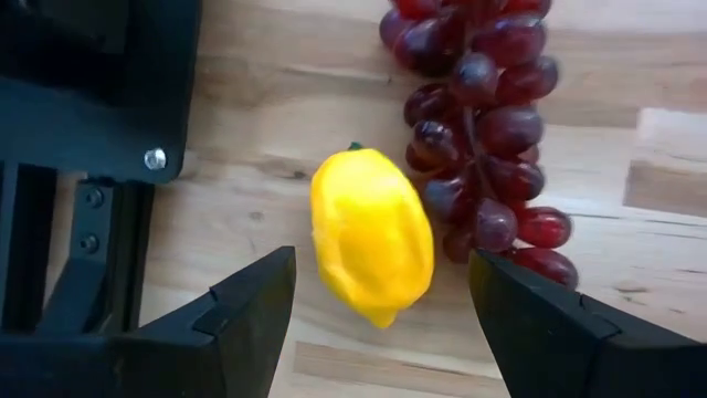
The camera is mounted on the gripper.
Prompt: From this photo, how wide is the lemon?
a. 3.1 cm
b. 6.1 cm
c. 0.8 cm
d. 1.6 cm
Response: b

